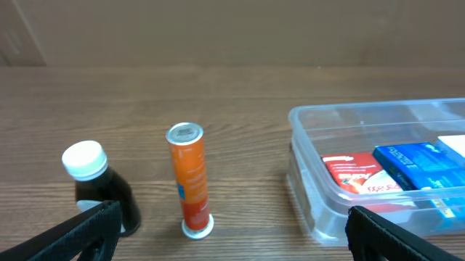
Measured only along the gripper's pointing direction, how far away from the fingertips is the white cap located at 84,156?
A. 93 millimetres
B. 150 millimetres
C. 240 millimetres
A.
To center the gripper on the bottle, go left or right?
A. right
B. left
B.
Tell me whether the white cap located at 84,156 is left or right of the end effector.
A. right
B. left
B.
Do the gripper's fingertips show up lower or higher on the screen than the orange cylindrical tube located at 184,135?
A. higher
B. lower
B.
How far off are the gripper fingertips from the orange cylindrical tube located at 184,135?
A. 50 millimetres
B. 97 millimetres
B.
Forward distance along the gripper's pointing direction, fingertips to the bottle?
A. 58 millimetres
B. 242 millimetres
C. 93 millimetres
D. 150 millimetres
C.
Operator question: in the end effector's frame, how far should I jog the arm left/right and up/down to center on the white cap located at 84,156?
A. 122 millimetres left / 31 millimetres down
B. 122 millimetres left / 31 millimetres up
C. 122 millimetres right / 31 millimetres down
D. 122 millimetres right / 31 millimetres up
A.
